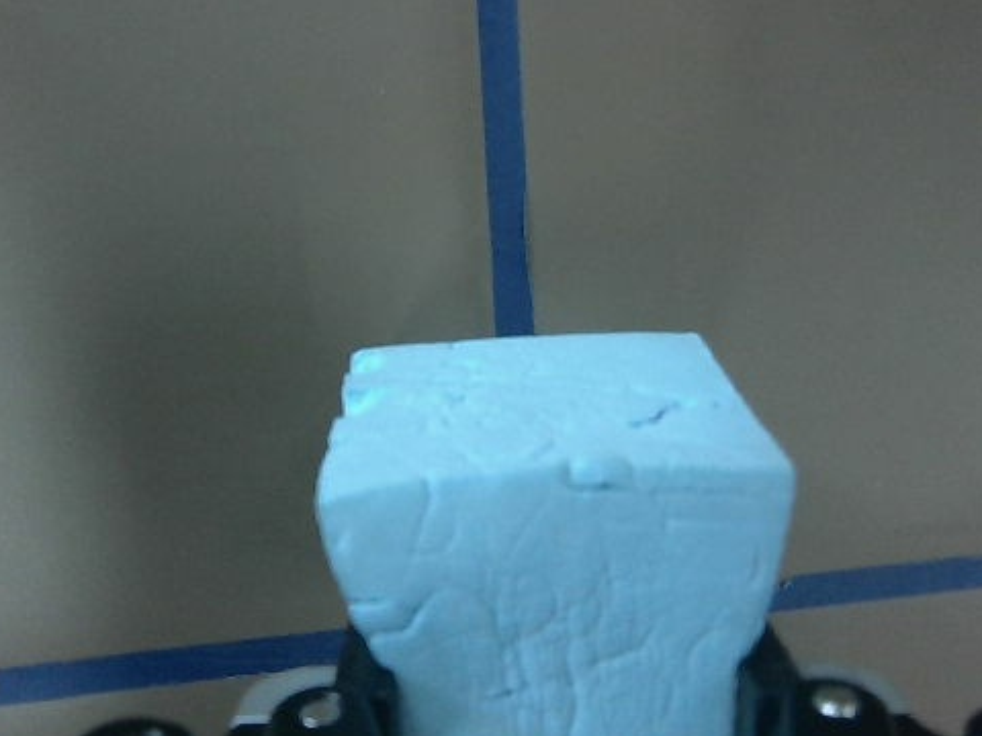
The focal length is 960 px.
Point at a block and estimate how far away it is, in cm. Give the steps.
Position in the image: (557, 510)
Edge pixels: (326, 548), (782, 548)
Apparent span = 782 - 326 = 456 px
True span ≈ 6.2 cm
Depth = focal length · true span / apparent span = 960 · 6.2 / 456 = 13.1 cm
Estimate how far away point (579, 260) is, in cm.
23.9
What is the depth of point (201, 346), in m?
0.237
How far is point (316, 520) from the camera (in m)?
0.249
